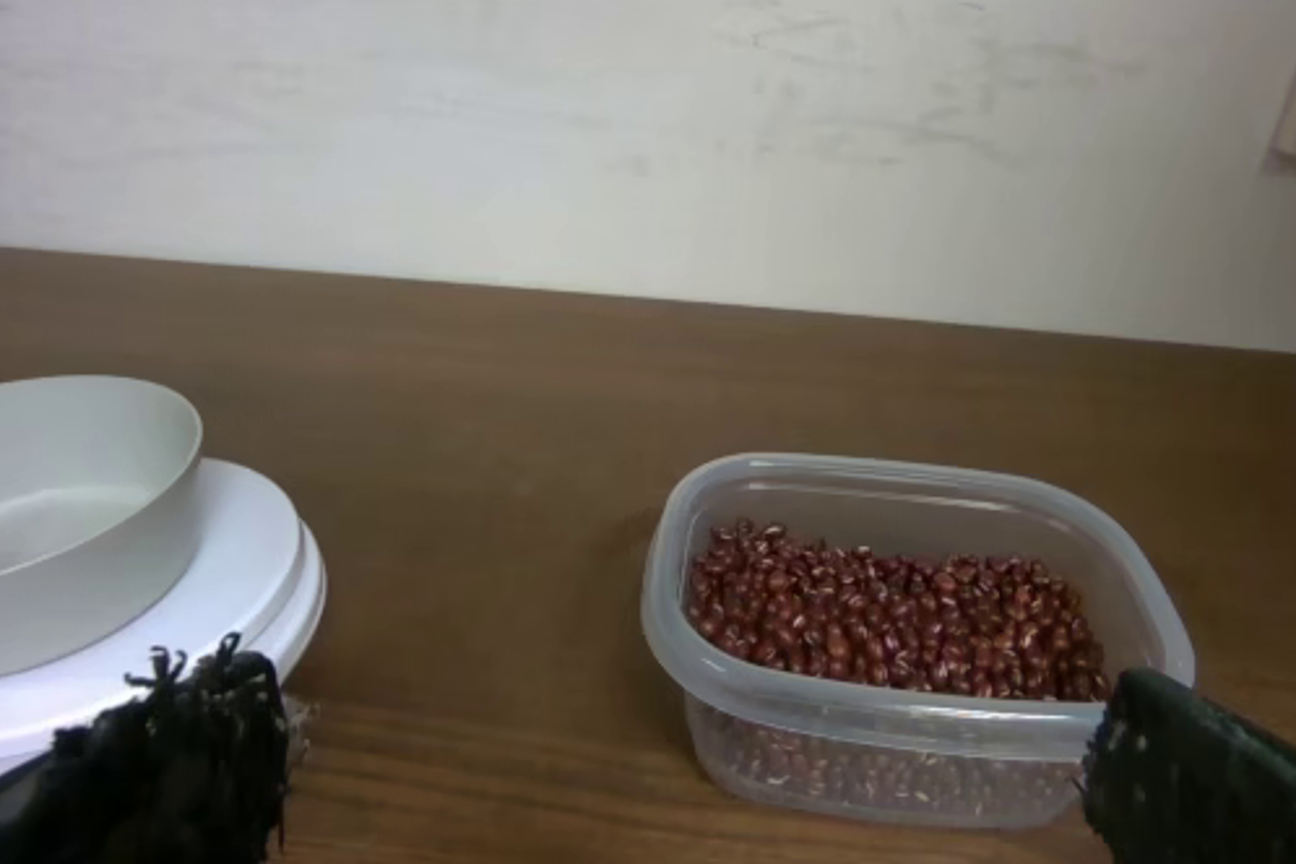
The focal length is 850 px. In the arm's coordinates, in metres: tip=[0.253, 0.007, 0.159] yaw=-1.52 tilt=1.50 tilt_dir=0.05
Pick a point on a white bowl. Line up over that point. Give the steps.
White bowl: pixel (35, 472)
Going straight down, the gripper lands: below the picture
Offset right in the picture ≈ -0.247 m
Offset up in the picture ≈ 0.193 m
Picture right, in the arm's axes = (cos(yaw), sin(yaw)) = (cos(-1.52), sin(-1.52)) = (0.051, -0.999)
Picture up, in the arm's axes = (-sin(yaw), cos(yaw)) = (0.999, 0.051)
Move = offset right · picture right + offset up · picture up = -0.247 · (0.051, -0.999) + 0.193 · (0.999, 0.051) = (0.180, 0.257) m
Goal = tip + move = (0.253, 0.007) + (0.180, 0.257) = (0.433, 0.264) m
Distance to move = √(0.180² + 0.257²) = 0.314 m
Lined up before moving (within 0.02 m)? 0.314 ≥ 0.02, so no
